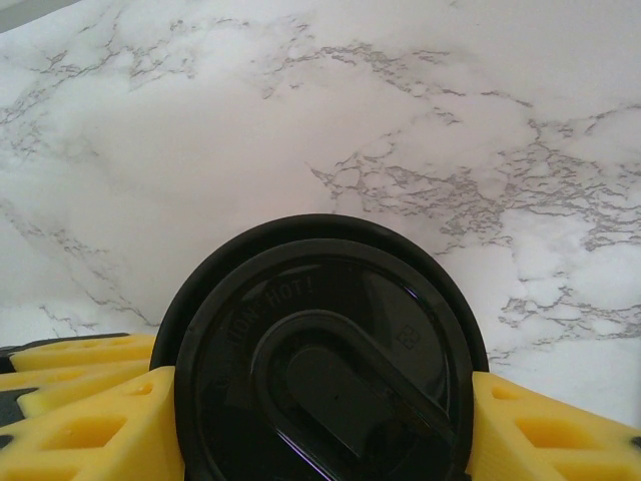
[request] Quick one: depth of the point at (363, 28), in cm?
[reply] around 17.8 centimetres
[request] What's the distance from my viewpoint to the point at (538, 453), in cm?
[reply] around 6.0 centimetres
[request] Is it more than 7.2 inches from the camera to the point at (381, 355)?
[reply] no
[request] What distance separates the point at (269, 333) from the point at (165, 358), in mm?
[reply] around 28 millimetres
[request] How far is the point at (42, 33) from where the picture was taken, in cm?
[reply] around 25.0 centimetres
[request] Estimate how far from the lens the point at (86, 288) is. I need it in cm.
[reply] around 23.5 centimetres
